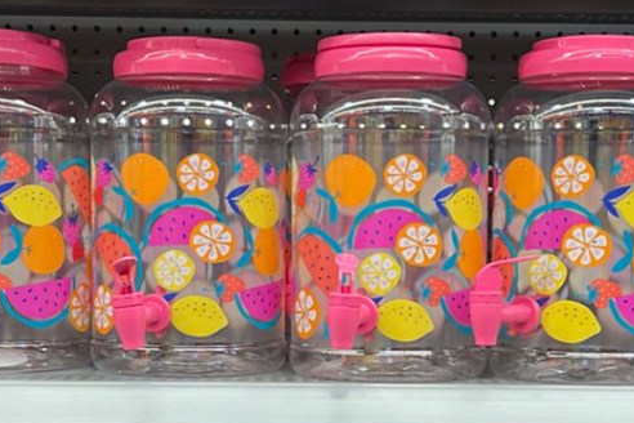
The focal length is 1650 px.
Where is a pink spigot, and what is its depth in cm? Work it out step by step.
Pixel: (349, 307)
Edges: (347, 253), (351, 348)
Apparent span = √((351 − 347)² + (348 − 253)²) = 95 px
True span ≈ 7.0 cm
Distance = focal length × true span ÷ apparent span = 1650 × 7.0 ÷ 95 = 121.6 cm
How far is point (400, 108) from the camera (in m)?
1.315
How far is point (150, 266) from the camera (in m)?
1.287
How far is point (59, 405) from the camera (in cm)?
119.6
